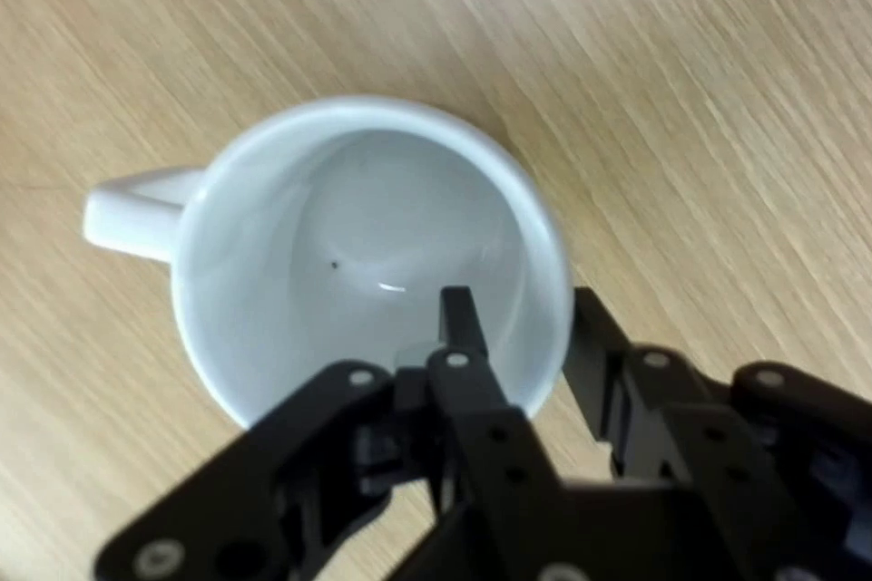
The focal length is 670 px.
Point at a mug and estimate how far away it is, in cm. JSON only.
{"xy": [362, 208], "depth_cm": 23.5}
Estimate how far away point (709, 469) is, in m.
0.090
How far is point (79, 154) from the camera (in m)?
0.254
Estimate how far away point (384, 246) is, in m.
0.239
